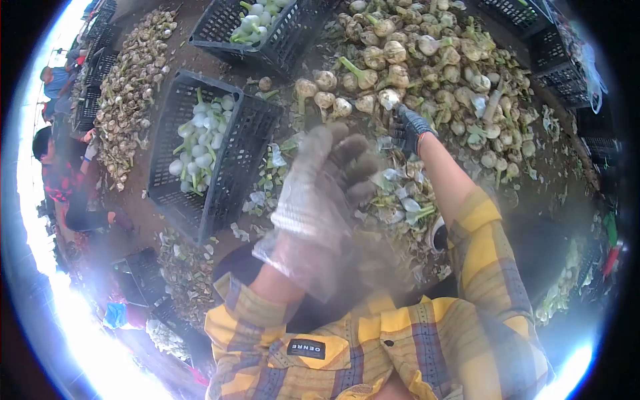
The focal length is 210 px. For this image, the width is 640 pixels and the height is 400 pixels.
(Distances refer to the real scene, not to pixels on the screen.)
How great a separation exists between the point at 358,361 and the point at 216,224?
1.771 feet

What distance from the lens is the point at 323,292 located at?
184mm

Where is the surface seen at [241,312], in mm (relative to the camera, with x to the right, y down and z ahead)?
(-97, 144, 216)

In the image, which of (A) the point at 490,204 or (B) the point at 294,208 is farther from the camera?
(A) the point at 490,204

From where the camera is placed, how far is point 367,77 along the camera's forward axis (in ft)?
1.480

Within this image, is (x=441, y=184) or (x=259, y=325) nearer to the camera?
(x=259, y=325)

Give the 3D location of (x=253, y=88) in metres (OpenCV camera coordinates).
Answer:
(-0.216, -0.363, 0.588)

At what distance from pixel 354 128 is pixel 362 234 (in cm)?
30.6

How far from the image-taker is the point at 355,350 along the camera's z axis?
0.693ft

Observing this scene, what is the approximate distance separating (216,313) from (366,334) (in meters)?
0.206

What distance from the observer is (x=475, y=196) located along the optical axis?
230 millimetres

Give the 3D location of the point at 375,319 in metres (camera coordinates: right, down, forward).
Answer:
(0.085, 0.181, 0.260)

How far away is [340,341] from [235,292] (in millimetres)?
152

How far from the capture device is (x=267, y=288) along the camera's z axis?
20.2cm

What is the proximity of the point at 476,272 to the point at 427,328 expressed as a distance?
0.305 feet

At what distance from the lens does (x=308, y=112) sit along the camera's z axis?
580 mm

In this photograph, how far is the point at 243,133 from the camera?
475 mm

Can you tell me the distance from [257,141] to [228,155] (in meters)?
0.133

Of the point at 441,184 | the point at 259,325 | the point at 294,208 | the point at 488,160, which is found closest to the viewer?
the point at 294,208

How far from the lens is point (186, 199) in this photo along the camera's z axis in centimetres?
63.3

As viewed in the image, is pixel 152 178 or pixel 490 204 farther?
pixel 152 178

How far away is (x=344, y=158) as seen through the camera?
0.225m

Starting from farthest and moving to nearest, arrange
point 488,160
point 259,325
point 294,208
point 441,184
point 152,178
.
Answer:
point 152,178 > point 488,160 > point 441,184 > point 259,325 > point 294,208
